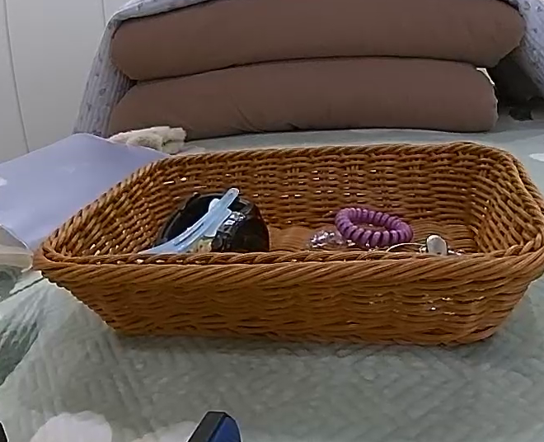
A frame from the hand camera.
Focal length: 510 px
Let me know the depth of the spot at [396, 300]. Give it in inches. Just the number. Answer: 8.9
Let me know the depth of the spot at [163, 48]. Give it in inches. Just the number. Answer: 29.7
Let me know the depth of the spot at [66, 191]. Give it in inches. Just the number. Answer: 20.3
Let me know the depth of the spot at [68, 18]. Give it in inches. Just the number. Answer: 59.7
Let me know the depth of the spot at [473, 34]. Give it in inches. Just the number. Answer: 25.4
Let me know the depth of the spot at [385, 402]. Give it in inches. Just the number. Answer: 8.5
